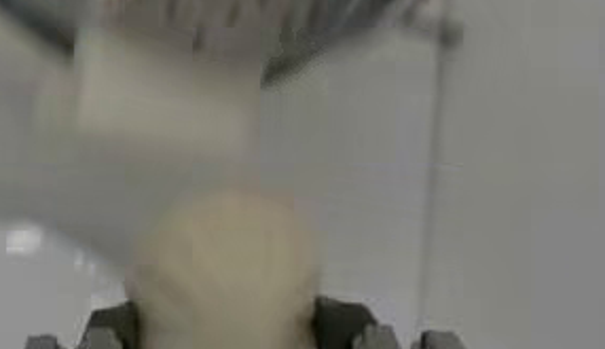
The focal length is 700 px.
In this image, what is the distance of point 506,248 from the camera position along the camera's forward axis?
24.17 inches

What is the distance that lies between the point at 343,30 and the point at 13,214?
0.789 ft

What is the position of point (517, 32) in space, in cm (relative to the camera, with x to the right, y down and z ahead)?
(18.5, -12.5, 64.3)

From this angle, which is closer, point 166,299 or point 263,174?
point 166,299

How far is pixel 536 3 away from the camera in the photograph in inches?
26.01

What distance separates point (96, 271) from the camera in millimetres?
449

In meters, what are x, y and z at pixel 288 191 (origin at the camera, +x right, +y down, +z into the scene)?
(-0.012, 0.013, 0.538)

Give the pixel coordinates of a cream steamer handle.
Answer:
(168, 98)

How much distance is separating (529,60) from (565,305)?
0.21m

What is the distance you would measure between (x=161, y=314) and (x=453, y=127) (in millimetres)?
424

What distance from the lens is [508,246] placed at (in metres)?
0.61

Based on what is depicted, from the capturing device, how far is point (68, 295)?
1.433 feet

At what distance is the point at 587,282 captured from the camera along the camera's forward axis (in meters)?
0.65

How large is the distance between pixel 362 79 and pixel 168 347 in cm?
39.7

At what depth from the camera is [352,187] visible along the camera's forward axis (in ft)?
1.87

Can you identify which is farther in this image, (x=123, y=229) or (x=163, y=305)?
(x=123, y=229)

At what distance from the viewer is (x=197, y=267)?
22.5 cm

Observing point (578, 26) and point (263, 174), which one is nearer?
point (263, 174)
